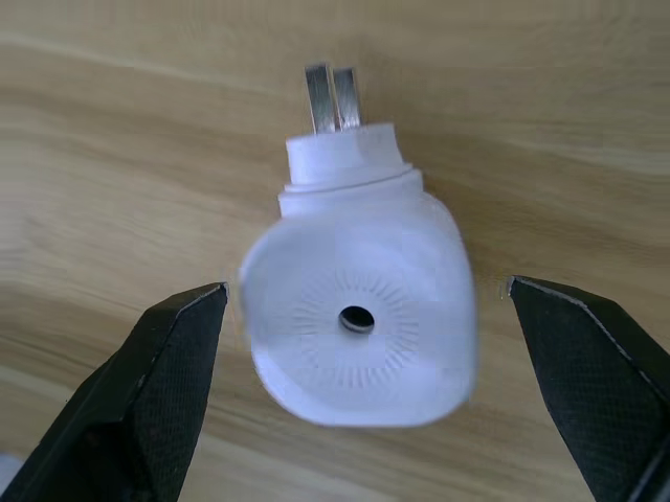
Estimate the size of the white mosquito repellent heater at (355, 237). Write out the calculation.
Actual span ≈ 8.4 cm
Edge pixels: (350, 69), (362, 425)
Span in pixels = √((362 − 350)² + (425 − 69)²) = 356 px
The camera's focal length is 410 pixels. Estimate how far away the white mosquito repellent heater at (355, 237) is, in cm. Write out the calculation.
Distance from the camera = focal length × actual span ÷ span in pixels = 410 × 8.4 ÷ 356 = 9.7 cm
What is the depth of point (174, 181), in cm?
13.0
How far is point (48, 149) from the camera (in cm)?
13.5
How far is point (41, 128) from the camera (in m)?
0.133
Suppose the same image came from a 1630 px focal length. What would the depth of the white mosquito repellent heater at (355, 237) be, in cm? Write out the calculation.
Distance from the camera = focal length × actual span ÷ span in pixels = 1630 × 8.4 ÷ 356 = 38.5 cm
